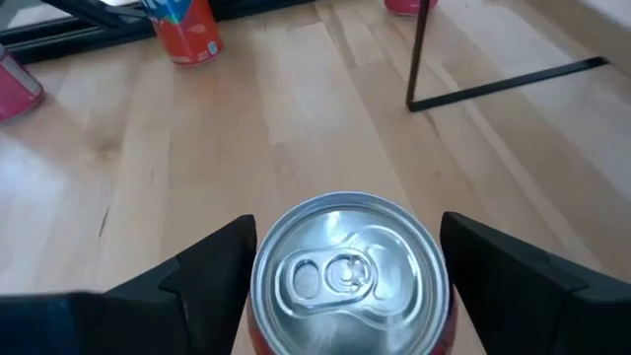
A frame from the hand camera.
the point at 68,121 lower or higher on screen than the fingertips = higher
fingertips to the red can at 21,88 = 16 in
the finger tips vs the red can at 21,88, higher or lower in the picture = lower
